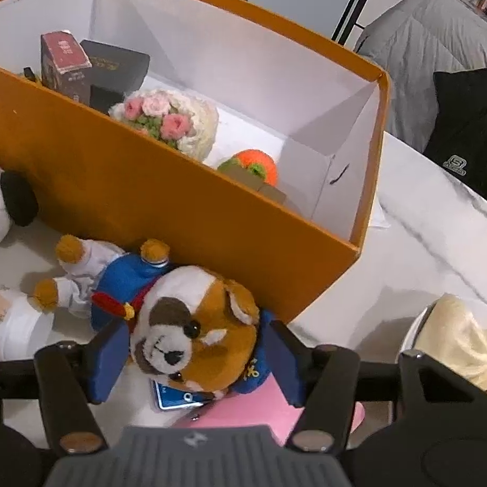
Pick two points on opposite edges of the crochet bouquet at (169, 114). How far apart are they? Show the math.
Physical size ~ 6.5 cm
Opposite edges: (129, 94), (215, 137)
Size in the image = sqrt((215 - 129)**2 + (137 - 94)**2) = 96 px
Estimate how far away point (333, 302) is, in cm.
28.1
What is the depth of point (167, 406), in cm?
20.8
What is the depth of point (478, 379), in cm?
20.2
